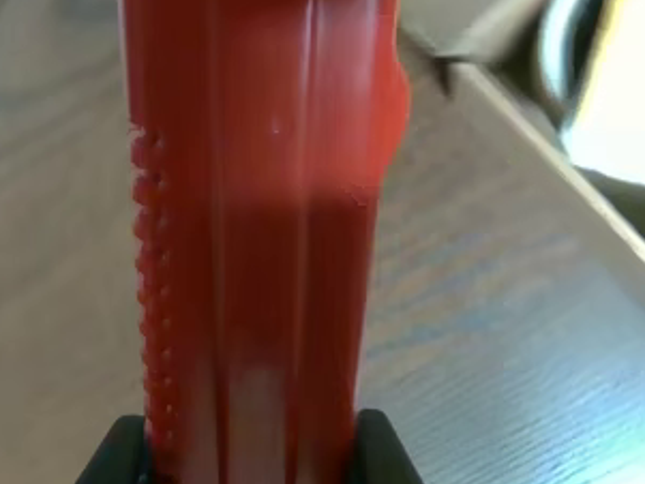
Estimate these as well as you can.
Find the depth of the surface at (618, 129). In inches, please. From the lens, the surface at (618, 129) is about 8.6 in away.
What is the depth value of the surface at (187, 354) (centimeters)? In this image, the depth of the surface at (187, 354) is roughly 7.2 cm.
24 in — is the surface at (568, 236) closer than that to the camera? Yes
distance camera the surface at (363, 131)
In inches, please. The estimated depth of the surface at (363, 131) from the camera is 2.6 in.
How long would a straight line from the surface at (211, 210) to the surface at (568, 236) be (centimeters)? Going straight from the surface at (211, 210) to the surface at (568, 236) covers 28.1 cm.
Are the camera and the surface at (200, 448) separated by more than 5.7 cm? Yes
